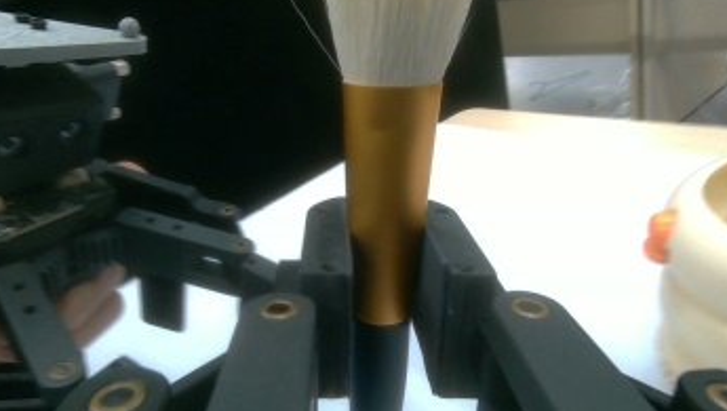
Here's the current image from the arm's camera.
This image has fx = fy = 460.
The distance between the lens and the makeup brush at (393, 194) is 8.3cm.
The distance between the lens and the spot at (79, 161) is 15.8cm.
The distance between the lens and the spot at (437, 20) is 7.1cm.
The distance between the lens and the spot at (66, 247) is 14.6cm.
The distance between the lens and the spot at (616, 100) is 210.0cm.
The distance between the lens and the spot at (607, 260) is 30.6cm.
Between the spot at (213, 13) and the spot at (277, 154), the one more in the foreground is the spot at (213, 13).
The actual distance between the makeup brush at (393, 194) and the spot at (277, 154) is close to 115.6cm.
